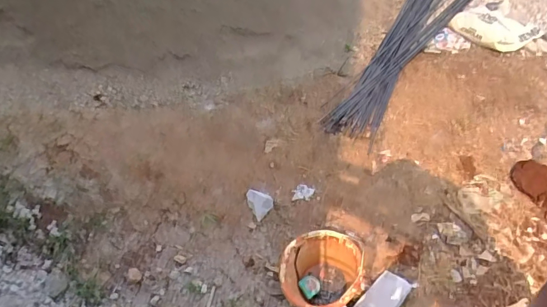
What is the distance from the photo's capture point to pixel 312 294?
4.812ft

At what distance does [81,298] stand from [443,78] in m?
1.76

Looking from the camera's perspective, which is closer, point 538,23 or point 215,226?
point 215,226

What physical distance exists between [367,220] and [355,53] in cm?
105.4

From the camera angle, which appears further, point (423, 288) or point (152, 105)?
point (152, 105)

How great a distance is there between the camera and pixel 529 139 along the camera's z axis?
1726 millimetres

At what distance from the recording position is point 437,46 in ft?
7.46

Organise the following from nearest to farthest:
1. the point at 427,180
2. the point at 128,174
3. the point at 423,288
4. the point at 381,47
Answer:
the point at 423,288 → the point at 427,180 → the point at 128,174 → the point at 381,47

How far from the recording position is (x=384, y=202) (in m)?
1.63

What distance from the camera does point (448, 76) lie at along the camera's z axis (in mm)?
2054

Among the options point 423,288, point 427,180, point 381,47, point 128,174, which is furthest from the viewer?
point 381,47

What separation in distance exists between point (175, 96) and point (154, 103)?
111 mm

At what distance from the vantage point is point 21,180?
1877mm

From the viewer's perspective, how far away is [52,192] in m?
1.83

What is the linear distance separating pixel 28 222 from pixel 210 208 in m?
0.69

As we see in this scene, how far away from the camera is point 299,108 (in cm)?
195.6

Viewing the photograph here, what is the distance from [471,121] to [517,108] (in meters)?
0.24

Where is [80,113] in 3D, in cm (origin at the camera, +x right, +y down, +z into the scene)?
(-89.7, -19.1, 212.9)

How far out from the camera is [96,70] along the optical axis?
7.410 feet

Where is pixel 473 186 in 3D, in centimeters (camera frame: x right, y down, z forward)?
(76.2, 12.7, 162.0)

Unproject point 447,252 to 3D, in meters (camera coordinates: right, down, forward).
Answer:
(0.605, 0.343, 1.498)

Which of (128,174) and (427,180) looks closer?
(427,180)

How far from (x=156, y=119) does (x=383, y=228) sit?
1158 mm
